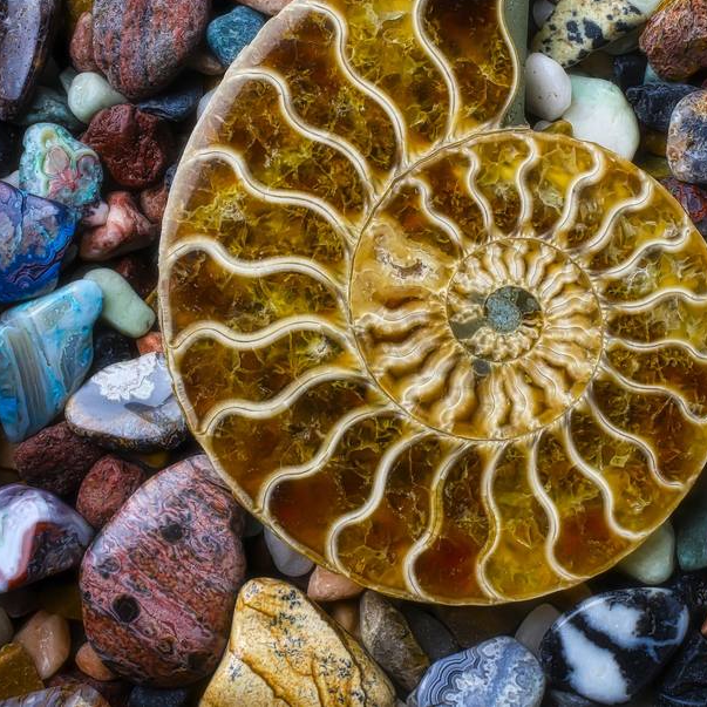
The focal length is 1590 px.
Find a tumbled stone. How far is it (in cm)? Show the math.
Location: (164, 578)
Edge pixels: (136, 681), (199, 456)
Size in pixels = √((199 − 136)² + (681 − 456)²) = 234 px
Real size ≈ 3.5 cm
Depth = focal length × real size ÷ size in pixels = 1590 × 3.5 ÷ 234 = 23.8 cm
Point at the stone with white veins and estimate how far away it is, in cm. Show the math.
Location: (613, 643)
Edge pixels: (548, 675), (686, 607)
Size in pixels = √((686 − 548)² + (675 − 607)²) = 154 px
Real size ≈ 2.3 cm
Depth = focal length × real size ÷ size in pixels = 1590 × 2.3 ÷ 154 = 23.7 cm
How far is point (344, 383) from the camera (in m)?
0.22
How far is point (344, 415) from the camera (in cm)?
22.1
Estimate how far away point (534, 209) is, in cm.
22.2
